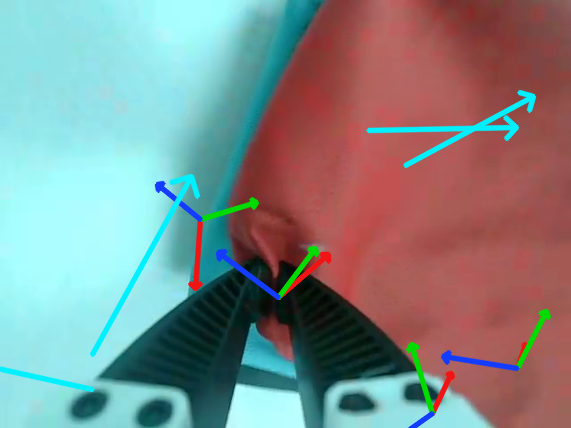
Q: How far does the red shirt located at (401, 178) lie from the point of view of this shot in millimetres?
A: 169
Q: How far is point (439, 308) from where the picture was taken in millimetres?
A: 181
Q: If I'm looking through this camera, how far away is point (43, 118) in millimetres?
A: 159
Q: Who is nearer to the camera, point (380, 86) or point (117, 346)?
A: point (380, 86)
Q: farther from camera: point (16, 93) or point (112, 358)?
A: point (112, 358)
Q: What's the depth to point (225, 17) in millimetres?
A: 160
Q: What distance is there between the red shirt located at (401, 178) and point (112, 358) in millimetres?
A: 150
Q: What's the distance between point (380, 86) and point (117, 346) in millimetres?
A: 157
